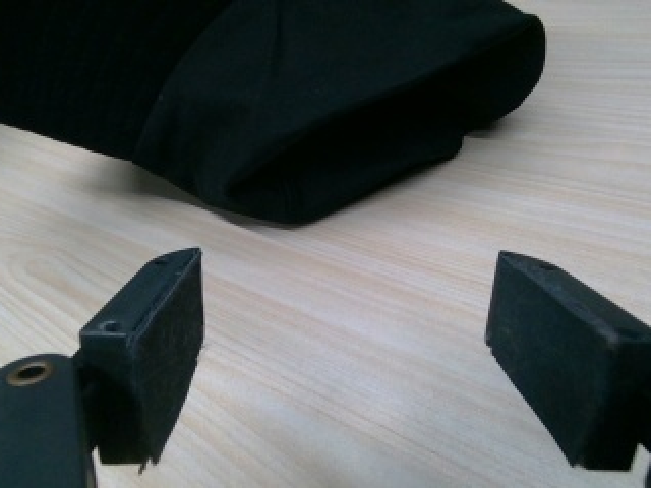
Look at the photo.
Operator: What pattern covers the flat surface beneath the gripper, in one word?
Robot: Woodgrain
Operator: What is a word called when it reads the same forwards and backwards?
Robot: It is called a palindrome.
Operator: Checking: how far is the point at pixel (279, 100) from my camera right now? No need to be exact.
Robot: 7 inches
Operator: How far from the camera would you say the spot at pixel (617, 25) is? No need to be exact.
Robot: 13 inches
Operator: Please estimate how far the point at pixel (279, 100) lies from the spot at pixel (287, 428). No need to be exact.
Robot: 5 inches
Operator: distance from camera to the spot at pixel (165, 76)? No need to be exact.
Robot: 8 inches
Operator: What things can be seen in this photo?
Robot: A dark fabric item lies on a pale wood-look surface, with two gripper jaws in front.
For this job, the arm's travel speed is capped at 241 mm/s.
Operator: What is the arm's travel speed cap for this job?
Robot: 241 mm/s
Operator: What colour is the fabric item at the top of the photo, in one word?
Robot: Black
